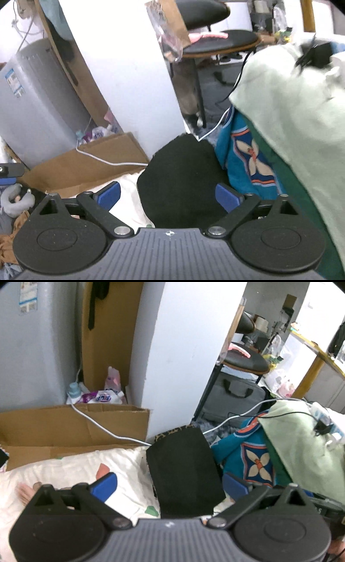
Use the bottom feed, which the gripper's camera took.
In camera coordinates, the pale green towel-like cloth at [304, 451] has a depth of 0.36 meters.
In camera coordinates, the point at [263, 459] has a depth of 0.51 meters.
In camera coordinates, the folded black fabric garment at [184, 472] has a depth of 0.56 meters.
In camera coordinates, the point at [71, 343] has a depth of 0.51 meters.
